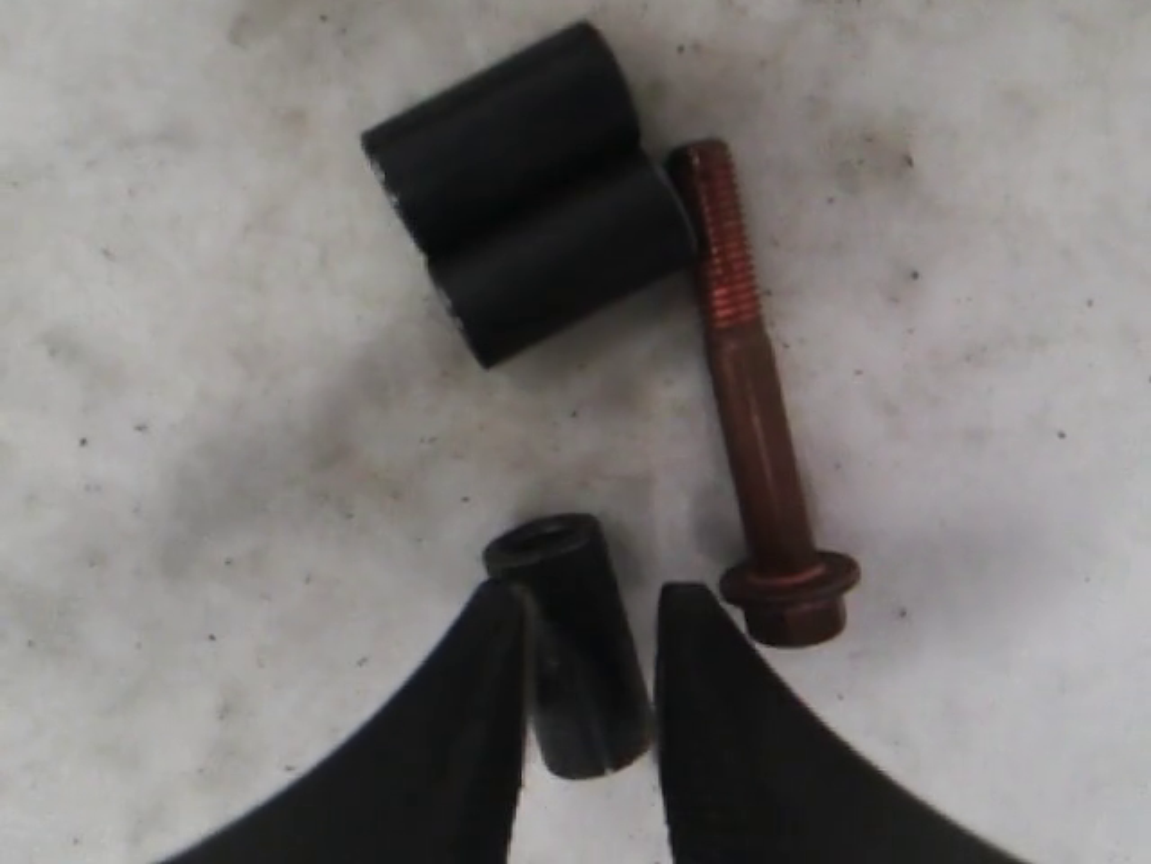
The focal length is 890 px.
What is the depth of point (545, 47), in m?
0.11
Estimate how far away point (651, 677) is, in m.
0.14
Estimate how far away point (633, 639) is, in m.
0.13
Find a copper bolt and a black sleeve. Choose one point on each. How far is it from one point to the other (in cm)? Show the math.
Copper bolt: pixel (756, 414), depth ≈ 12.7 cm
Black sleeve: pixel (572, 657), depth ≈ 12.0 cm
Gap across the image ≈ 4.2 cm
Depth gap = 12.7 - 12.0 = 0.7 cm
Total distance = √(gap across the image² + depth gap²) = √(4.2² + 0.7²) = 4.3 cm
